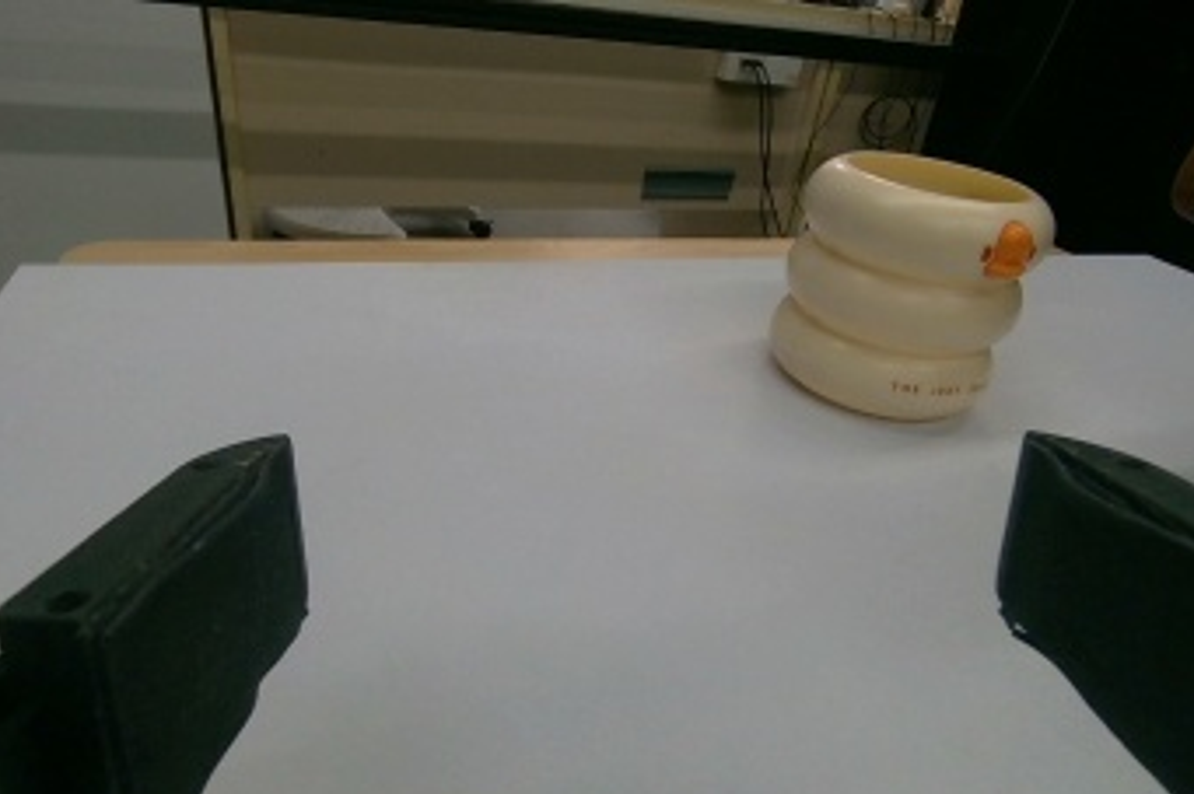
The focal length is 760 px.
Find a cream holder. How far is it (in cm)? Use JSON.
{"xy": [929, 232], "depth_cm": 29.2}
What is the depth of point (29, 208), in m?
1.208
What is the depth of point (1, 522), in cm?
22.3
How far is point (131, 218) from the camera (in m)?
1.269
